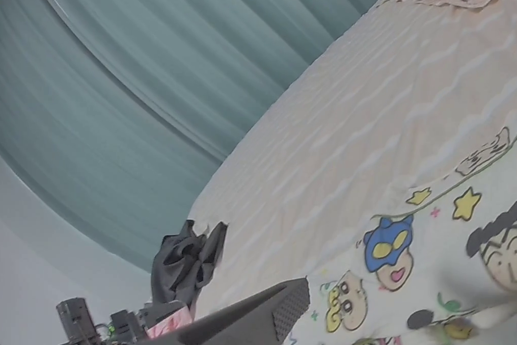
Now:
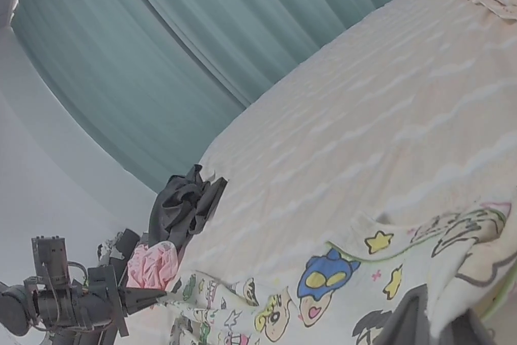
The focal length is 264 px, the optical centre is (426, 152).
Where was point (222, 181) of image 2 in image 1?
[222, 226]
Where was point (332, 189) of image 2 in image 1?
[357, 179]
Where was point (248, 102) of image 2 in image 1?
[224, 154]
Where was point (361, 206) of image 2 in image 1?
[395, 178]
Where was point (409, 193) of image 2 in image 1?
[439, 150]
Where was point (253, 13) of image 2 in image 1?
[215, 65]
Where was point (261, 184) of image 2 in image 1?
[270, 209]
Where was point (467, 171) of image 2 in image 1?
[486, 116]
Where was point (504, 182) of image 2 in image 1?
out of view
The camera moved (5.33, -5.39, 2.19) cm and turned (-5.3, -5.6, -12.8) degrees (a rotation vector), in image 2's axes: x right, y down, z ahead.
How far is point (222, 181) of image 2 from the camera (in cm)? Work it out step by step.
In image 1: (222, 226)
Lens distortion: too large to triangulate
Depth by eye ≈ 54.6 cm
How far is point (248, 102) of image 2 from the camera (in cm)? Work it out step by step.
In image 1: (224, 154)
Lens distortion: too large to triangulate
Depth by eye ≈ 151.0 cm
